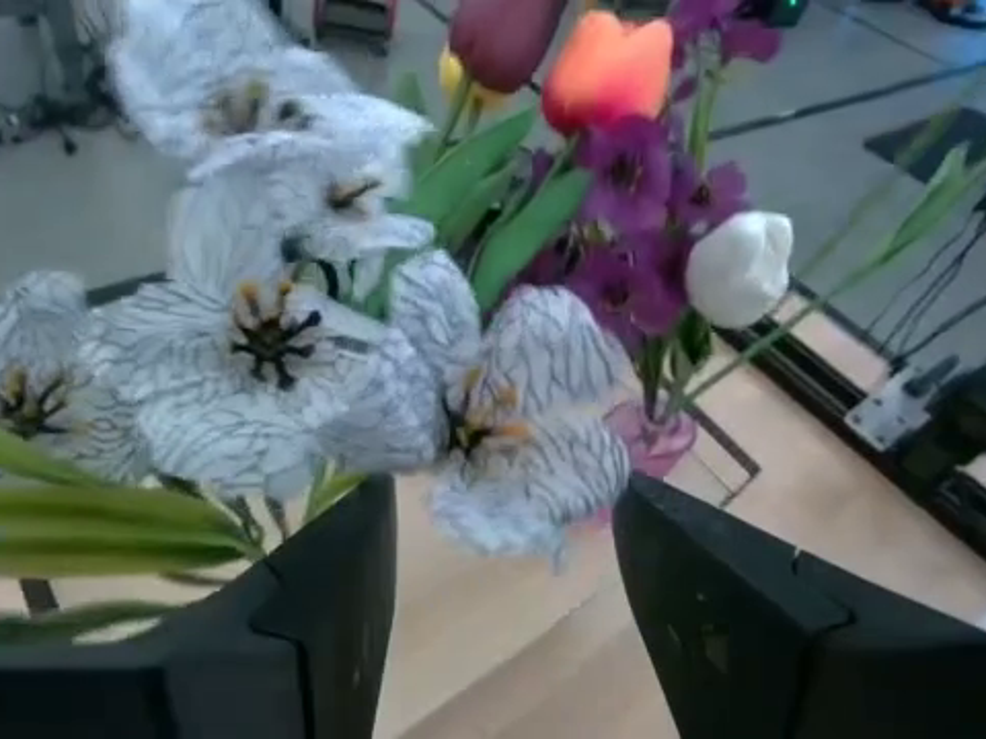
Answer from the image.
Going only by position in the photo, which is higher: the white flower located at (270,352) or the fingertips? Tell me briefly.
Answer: In the photo, the white flower located at (270,352) appears higher than the fingertips.
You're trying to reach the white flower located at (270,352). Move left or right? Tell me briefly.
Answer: Left!
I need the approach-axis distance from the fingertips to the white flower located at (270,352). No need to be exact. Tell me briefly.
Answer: About 1 centimetre, forward only.
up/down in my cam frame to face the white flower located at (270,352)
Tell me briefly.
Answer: Up, in the image.
